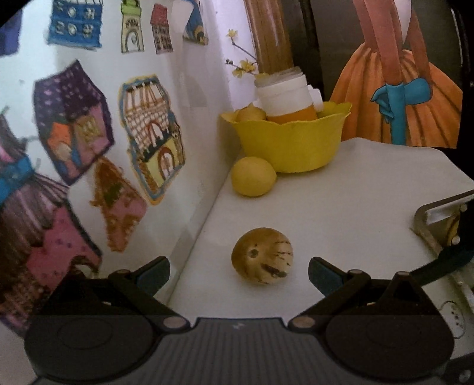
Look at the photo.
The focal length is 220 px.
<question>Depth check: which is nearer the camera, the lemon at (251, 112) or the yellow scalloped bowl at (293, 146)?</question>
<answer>The yellow scalloped bowl.</answer>
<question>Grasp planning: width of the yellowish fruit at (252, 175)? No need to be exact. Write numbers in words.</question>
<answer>Six centimetres.</answer>
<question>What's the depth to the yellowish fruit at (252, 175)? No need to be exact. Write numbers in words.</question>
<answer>Twenty-eight centimetres.</answer>
